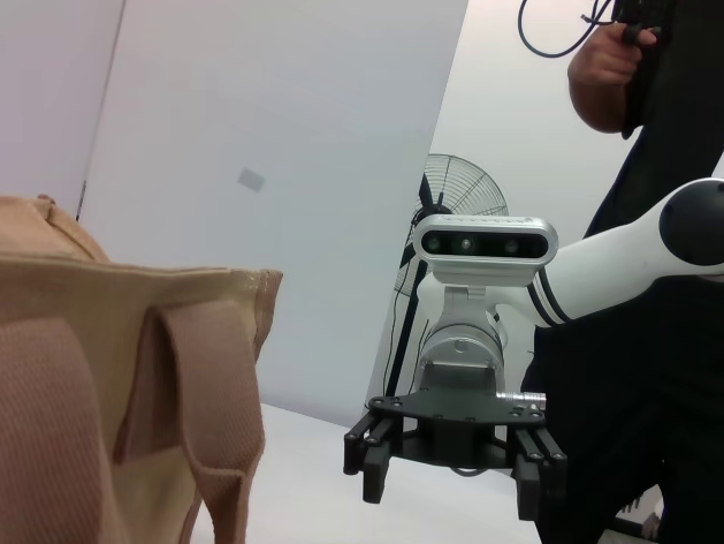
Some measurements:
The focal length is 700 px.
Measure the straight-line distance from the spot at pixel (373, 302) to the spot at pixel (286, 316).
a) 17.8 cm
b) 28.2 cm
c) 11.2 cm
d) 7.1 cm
c
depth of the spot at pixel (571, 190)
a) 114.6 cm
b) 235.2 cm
b
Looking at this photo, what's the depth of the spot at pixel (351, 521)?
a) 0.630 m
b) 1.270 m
a
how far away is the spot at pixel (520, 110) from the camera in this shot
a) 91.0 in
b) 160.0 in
a
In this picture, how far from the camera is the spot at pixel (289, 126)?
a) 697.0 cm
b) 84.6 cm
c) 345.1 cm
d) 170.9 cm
b
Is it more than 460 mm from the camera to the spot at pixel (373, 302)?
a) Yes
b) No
a
